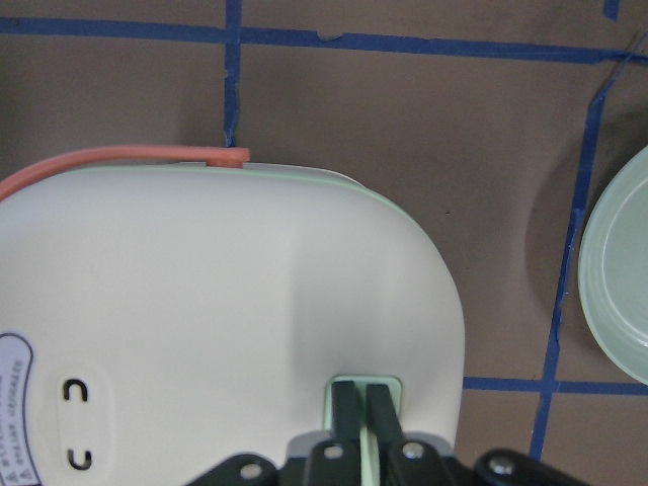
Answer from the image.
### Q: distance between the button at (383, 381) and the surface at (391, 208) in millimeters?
59 millimetres

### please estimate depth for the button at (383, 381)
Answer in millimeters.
154 millimetres

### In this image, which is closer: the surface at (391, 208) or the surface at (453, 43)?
the surface at (391, 208)

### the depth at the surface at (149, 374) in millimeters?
151 millimetres

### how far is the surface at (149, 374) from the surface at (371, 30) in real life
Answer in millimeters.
247 millimetres

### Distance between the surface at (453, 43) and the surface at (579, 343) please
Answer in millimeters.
234 millimetres

